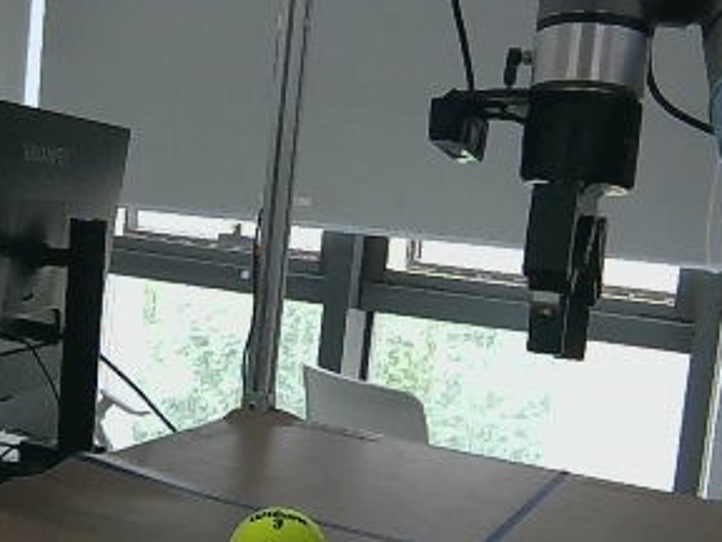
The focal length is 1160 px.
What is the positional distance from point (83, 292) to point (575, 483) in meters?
0.568

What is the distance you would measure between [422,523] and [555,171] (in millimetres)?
429

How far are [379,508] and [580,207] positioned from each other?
0.449 metres

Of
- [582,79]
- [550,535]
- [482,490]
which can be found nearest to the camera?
[582,79]

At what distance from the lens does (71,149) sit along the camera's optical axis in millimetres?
1299

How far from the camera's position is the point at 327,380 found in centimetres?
224.7

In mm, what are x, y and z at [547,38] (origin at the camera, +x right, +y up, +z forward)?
(119, 149, 762)

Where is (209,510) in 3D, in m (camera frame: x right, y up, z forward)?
(-0.131, -0.208, 1.000)

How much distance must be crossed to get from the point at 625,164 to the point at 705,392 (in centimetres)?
195.3

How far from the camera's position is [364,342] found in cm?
295.4

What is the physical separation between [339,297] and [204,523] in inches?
76.88

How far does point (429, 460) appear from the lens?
1.303 metres

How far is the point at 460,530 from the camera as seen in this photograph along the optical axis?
103.8 cm

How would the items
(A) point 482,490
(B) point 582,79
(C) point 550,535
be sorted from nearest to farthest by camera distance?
(B) point 582,79 < (C) point 550,535 < (A) point 482,490

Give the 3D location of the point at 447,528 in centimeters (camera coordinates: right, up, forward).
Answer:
(7.6, -22.9, 104.2)

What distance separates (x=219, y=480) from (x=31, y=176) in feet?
1.258

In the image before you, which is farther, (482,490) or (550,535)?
(482,490)

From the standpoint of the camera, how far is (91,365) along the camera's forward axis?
122.2 cm

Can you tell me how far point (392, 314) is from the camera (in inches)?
115.88

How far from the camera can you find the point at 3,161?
3.761 ft

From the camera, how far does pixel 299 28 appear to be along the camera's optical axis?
1.439 metres
